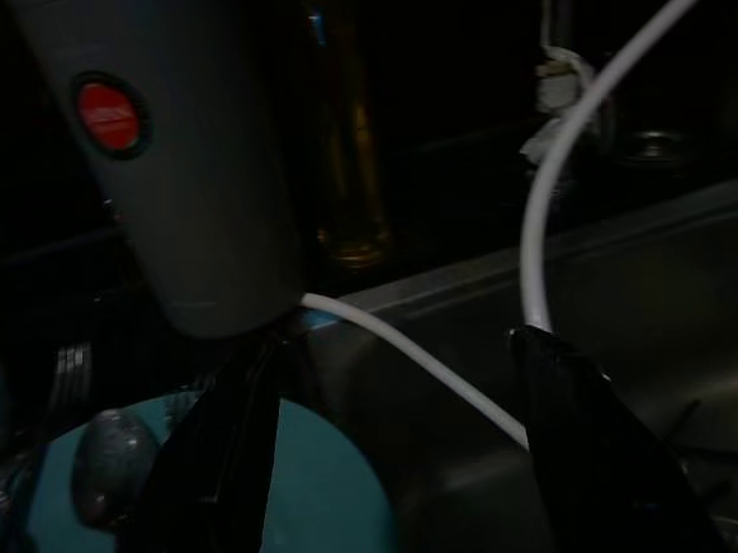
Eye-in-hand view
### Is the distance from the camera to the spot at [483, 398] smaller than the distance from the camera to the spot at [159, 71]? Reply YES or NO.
NO

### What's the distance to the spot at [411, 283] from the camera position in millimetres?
402

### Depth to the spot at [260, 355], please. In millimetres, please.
94

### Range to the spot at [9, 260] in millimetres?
408

